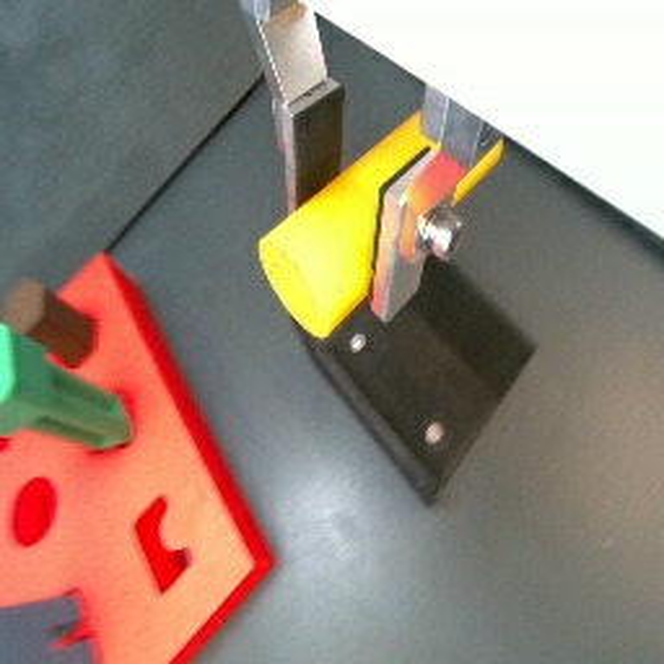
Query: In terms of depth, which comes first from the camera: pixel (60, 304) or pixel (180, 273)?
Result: Pixel (60, 304)
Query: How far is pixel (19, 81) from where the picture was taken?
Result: 337 millimeters
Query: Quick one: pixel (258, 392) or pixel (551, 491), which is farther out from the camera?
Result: Pixel (258, 392)
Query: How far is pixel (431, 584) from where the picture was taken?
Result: 272 millimeters
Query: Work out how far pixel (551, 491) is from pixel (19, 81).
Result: 478 millimeters
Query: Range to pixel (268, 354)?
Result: 337 millimeters
